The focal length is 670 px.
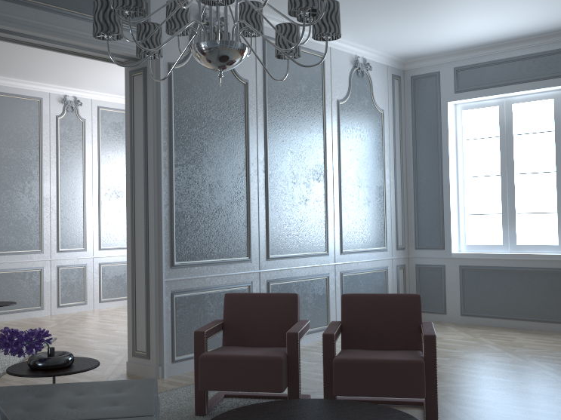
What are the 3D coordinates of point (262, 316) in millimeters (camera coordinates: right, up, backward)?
(-106, -621, -3919)

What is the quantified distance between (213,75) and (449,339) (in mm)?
3032

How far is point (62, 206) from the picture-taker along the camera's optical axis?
8079 millimetres

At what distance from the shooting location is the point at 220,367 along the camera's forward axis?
3.46 m

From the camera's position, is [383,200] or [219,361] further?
[383,200]

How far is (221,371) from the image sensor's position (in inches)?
136

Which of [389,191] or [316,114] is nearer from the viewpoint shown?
[316,114]

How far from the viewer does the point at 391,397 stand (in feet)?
10.7

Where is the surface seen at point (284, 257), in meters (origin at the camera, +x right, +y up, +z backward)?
(0.03, -0.39, -5.56)

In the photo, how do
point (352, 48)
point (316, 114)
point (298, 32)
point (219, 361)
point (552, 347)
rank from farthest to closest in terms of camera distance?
1. point (352, 48)
2. point (316, 114)
3. point (552, 347)
4. point (219, 361)
5. point (298, 32)

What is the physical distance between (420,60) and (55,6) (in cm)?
415

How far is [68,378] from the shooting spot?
15.0 feet

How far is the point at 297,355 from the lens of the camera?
138 inches

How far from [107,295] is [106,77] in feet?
9.12

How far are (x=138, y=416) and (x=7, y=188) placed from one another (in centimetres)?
589

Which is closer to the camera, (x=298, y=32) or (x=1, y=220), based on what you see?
(x=298, y=32)

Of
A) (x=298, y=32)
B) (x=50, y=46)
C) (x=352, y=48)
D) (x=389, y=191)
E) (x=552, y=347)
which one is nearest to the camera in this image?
(x=298, y=32)

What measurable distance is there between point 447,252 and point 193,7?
3.61 metres

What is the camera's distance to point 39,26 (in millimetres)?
3931

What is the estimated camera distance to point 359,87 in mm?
6521

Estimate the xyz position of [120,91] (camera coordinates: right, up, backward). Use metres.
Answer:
(-2.02, 1.50, -8.41)

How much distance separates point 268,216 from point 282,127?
779 millimetres

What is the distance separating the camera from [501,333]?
6.12 m
